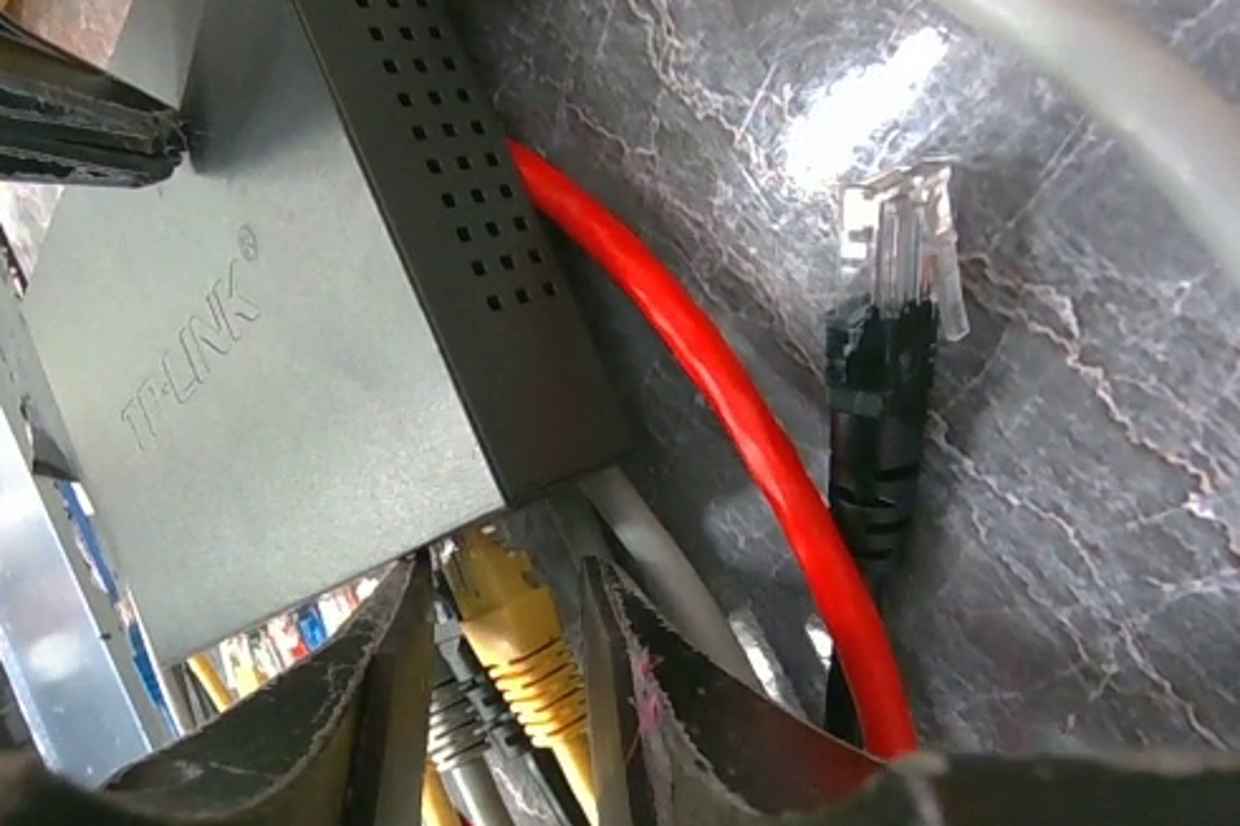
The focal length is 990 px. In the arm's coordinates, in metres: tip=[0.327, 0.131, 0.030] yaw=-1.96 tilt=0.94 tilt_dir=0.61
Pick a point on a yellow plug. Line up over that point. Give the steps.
Yellow plug: pixel (508, 612)
Spot straight below the gripper: (520, 582)
Gap right in the picture ≈ -0.001 m
Gap up in the picture ≈ -0.005 m
Picture right, in the arm's axes = (cos(yaw), sin(yaw)) = (cos(-1.96), sin(-1.96)) = (-0.379, -0.925)
Picture up, in the arm's axes = (-sin(yaw), cos(yaw)) = (0.925, -0.379)
Move = gap right * picture right + gap up * picture up = -0.001 * (-0.379, -0.925) + (-0.005) * (0.925, -0.379) = (-0.004, 0.003) m
New position = tip + move = (0.327, 0.131) + (-0.004, 0.003) = (0.323, 0.134) m
Length of the move = sqrt((-0.004)^2 + 0.003^2) = 0.005 m
Lined up before the move (within 0.02 m)? 0.005 < 0.02, so yes
